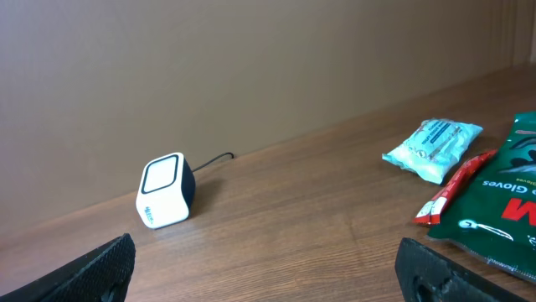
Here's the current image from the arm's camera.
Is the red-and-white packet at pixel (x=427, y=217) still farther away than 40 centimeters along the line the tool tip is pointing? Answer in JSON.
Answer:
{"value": false}
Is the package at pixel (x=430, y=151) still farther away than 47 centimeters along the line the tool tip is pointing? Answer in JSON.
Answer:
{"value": false}
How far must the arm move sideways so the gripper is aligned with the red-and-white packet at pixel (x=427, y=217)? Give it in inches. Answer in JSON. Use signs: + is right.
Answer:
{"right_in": 6.9}
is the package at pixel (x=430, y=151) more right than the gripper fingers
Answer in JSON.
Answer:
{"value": true}
